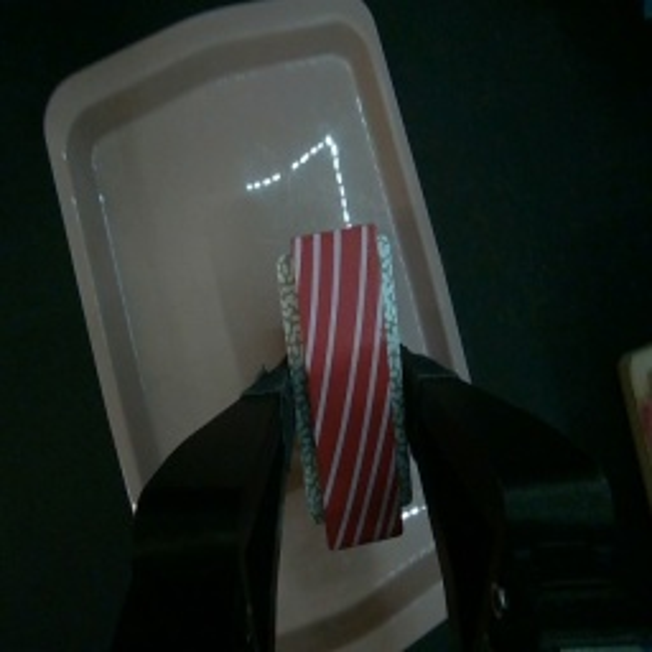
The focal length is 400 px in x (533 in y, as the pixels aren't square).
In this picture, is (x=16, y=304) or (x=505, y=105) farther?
(x=505, y=105)

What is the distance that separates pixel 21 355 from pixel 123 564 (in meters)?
0.079

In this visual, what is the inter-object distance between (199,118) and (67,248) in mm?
72

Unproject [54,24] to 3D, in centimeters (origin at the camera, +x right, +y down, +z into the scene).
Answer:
(-12.2, -10.1, 17.7)

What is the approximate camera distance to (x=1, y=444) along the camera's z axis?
0.164 metres

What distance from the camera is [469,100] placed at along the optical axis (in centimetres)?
19.7

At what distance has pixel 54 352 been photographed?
0.169 meters

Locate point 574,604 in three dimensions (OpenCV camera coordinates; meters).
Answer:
(0.041, 0.035, 0.066)

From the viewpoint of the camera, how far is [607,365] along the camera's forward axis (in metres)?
0.196

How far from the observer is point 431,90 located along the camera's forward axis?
195mm

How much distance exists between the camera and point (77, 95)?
6.51 inches

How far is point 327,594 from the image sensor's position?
0.573 feet

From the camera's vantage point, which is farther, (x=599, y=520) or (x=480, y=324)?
(x=480, y=324)

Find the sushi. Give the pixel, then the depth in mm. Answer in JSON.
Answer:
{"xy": [345, 378], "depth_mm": 114}

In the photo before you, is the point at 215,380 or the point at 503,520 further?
the point at 215,380

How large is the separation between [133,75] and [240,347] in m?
0.098

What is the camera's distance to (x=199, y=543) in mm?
70

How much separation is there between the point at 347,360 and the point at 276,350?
2.74 inches
